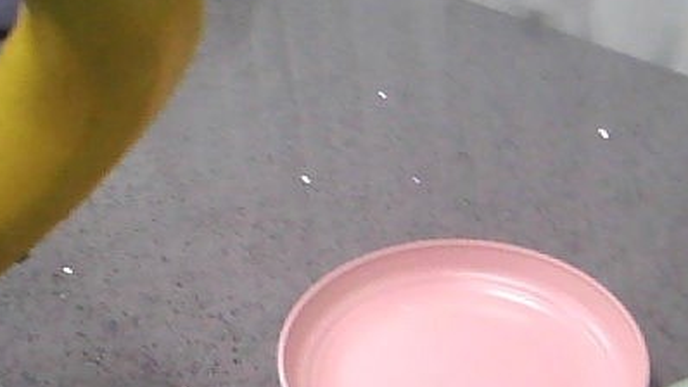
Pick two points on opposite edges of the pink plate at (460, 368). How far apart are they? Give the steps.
Physical size: about 18.9 cm
Edges: (279, 368), (649, 368)
Apparent size = 649 - 279 = 370 px
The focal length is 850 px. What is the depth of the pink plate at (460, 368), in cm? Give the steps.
Distance = focal length * physical size / apparent size = 850 * 18.9 / 370 = 43.4 cm
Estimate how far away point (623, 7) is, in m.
0.813
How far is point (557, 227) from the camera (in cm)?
58.0
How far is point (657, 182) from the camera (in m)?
0.618
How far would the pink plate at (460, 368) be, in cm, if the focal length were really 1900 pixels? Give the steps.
Distance = focal length * physical size / apparent size = 1900 * 18.9 / 370 = 97.1 cm
